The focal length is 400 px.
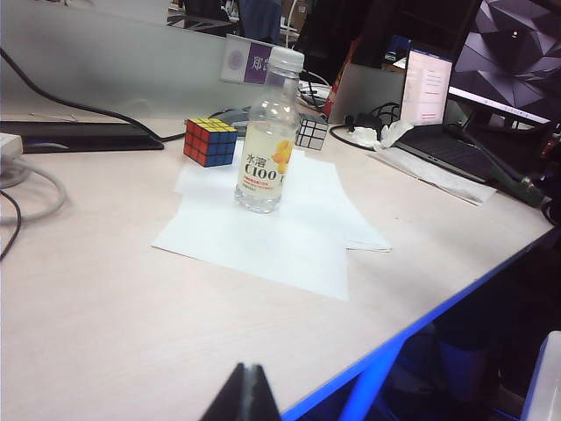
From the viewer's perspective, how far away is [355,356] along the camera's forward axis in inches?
13.49

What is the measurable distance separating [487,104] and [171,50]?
110.8cm

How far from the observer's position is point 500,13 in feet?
3.967

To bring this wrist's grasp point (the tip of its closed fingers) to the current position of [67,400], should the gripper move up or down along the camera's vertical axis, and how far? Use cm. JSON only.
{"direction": "down", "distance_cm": 7.8}

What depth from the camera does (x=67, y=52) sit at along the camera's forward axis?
0.618 meters

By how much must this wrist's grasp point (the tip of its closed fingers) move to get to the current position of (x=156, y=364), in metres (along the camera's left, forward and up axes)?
(0.084, 0.189, -0.071)

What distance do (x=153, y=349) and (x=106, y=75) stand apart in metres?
0.543

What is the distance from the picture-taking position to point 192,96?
0.790 meters

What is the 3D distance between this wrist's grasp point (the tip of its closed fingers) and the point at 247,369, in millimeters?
221

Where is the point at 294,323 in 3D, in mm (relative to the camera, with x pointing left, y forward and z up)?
(-6, 358, -101)

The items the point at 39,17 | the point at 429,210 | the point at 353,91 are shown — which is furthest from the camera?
the point at 353,91

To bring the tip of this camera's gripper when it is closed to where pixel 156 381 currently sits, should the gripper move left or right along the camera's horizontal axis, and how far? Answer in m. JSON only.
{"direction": "left", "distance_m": 0.080}

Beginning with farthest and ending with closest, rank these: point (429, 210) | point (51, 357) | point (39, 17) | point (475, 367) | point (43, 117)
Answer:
point (475, 367) > point (429, 210) > point (43, 117) > point (39, 17) > point (51, 357)

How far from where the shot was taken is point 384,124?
1217 mm

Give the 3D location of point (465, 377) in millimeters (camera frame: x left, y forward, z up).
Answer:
(-456, 1025, -425)

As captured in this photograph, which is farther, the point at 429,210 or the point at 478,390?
the point at 478,390

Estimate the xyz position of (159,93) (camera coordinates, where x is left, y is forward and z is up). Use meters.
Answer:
(0.241, 0.746, 0.221)

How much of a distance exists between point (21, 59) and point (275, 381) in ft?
1.926

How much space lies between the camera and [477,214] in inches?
29.80

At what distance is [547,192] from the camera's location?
0.407 meters

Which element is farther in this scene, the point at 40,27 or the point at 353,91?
the point at 353,91

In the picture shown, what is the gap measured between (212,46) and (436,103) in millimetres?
734

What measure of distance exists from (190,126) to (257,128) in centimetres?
18.4

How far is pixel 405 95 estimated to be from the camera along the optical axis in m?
1.030

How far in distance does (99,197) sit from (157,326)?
0.213 meters

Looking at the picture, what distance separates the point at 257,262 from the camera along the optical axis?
1.395 ft

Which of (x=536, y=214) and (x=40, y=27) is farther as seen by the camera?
(x=536, y=214)
